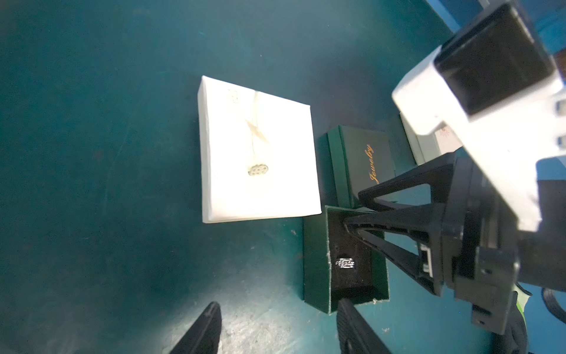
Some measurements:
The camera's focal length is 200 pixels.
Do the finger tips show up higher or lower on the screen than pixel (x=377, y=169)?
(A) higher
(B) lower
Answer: B
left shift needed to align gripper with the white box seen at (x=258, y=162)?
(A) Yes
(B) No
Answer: A
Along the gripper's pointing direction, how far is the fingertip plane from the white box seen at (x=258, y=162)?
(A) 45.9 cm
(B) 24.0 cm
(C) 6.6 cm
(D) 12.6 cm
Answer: C
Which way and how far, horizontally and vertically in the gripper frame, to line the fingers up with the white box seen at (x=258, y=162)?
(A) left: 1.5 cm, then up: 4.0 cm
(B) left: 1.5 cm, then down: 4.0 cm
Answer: A
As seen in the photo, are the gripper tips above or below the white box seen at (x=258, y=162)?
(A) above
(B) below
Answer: B
